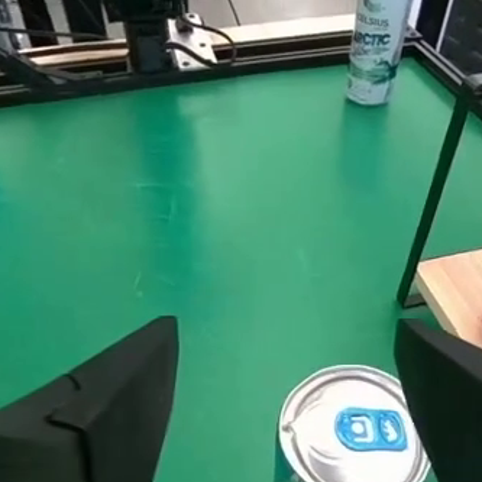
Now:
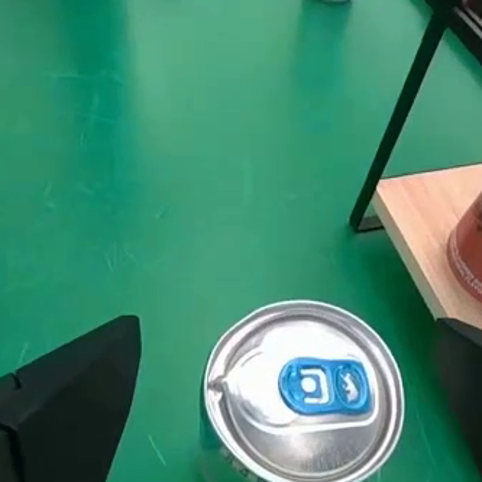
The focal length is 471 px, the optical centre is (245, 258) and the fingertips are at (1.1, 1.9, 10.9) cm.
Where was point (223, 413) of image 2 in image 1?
[294, 448]
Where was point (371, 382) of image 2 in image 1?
[406, 426]
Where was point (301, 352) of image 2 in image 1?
[351, 403]
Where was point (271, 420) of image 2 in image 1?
[330, 454]
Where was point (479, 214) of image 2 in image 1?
out of view
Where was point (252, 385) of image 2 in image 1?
[315, 428]
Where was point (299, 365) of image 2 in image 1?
[349, 413]
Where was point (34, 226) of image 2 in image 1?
[126, 312]
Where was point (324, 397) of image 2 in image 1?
[370, 437]
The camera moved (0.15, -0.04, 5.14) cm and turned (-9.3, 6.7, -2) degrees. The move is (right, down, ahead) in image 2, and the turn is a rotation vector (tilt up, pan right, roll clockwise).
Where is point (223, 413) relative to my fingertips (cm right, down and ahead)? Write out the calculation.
Same point in image 1: (294, 448)
Lens distortion: small
With the camera's turn undone = (294, 448) rotated by (9.3, -6.7, 2) degrees = (233, 364)
Shift in y = 364 - 413 = -49 px
Pixels from centre = 364 - 258 = 106 px
Depth = (focal length × move down - pixels from centre × move ahead) / shift = (471 × (-0.04) - 106 × 5.14) / (-49) = (-18.84 - 544.84) / (-49) = -563.68 / (-49) = 11.5 cm
Right of the camera = (x - centre x) × depth / focal length = (223 - 245) × 11.5 / 471 = -0.5 cm
Down from the camera = (y - centre y) × depth / focal length = (413 - 258) × 11.5 / 471 = 3.8 cm
From the fingertips = (right, down, depth) - fingertips = (-0.5, 3.8, 11.5) - (1.1, 1.9, 10.9) = (-1.6, 1.9, 0.6) cm
Would the fingertips close on that exact spot? no
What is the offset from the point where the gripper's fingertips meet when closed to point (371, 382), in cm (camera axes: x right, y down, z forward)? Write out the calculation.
Same point in image 1: (406, 426)
Lens distortion: small
With the camera's turn undone = (406, 426) rotated by (9.3, -6.7, 2) degrees = (337, 344)
Shift in y = 344 - 382 = -38 px
Pixels from centre = 344 - 258 = 86 px
Depth = (focal length × move down - pixels from centre × move ahead) / shift = (471 × (-0.04) - 86 × 5.14) / (-38) = (-18.84 - 442.04) / (-38) = -460.88 / (-38) = 12.1 cm
Right of the camera = (x - centre x) × depth / focal length = (371 - 245) × 12.1 / 471 = 3.2 cm
Down from the camera = (y - centre y) × depth / focal length = (382 - 258) × 12.1 / 471 = 3.2 cm
From the fingertips = (right, down, depth) - fingertips = (3.2, 3.2, 12.1) - (1.1, 1.9, 10.9) = (2.1, 1.3, 1.2) cm
Would the fingertips close on that exact spot? maybe
